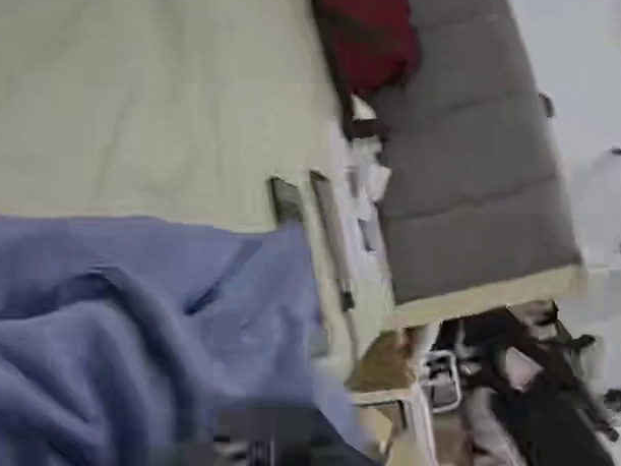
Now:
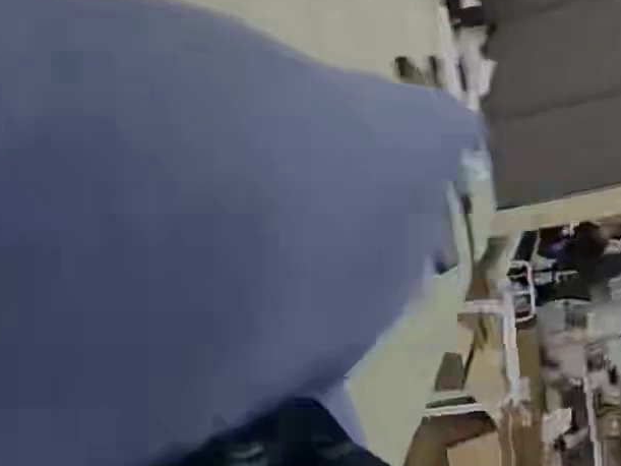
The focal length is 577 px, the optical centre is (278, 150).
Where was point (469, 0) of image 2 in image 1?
[362, 112]
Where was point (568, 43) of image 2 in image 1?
[458, 148]
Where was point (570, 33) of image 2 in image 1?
[460, 139]
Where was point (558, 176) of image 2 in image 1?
[453, 272]
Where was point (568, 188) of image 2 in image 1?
[464, 282]
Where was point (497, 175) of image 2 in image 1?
[394, 272]
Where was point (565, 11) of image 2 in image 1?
[455, 119]
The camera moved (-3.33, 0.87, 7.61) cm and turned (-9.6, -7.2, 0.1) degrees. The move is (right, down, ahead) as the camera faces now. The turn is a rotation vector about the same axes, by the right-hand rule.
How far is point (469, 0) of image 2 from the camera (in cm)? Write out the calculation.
Same point in image 1: (362, 112)
Lens distortion: too large to triangulate
Depth by eye ≈ 84.1 cm
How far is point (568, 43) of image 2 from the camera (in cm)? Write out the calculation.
Same point in image 1: (458, 148)
Lens distortion: too large to triangulate
Depth by eye ≈ 86.3 cm
